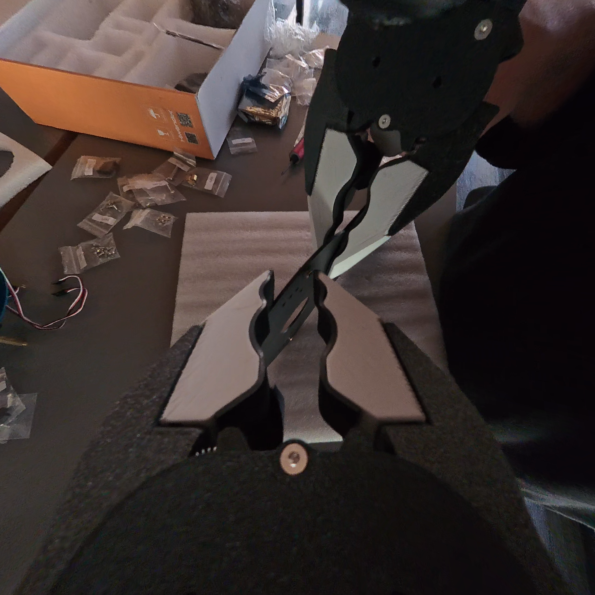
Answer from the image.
Input: Looking at this photo, what's the depth of the white foam sheet at x=231, y=244? [cm] Tell me briefly.
Output: 32.2 cm.
Input: What's nearer the camera in this picture, the dark table at x=112, y=338 or the point at x=586, y=547? Answer in a sentence.
Output: The dark table at x=112, y=338 is nearer.
Input: Estimate how far from the lens the point at x=585, y=220 is. [cm] Tell me briefly.
Output: 16.5 cm.
Input: How much farther from the camera is the point at x=277, y=370 than the point at x=119, y=422? [cm] Tell me briefly.
Output: Roughly 20.8 cm farther from the camera.
Input: Which lies at a shorter distance from the camera: the point at x=501, y=85 or the point at x=345, y=53? Answer in a sentence.
Output: That would be the point at x=345, y=53.
Input: At what distance from the camera does the point at x=478, y=94 appear? [cm] Tell me briefly.
Output: Looks like 10.8 cm.
